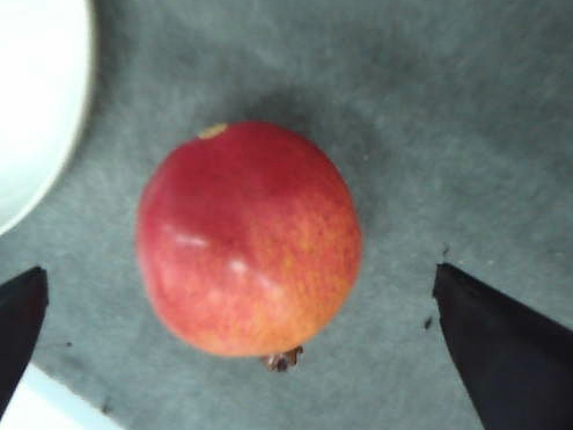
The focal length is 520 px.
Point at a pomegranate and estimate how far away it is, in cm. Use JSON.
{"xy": [248, 231], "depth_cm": 15.1}
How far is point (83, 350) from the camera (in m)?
0.265
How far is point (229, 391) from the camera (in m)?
0.240
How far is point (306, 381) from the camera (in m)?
0.227
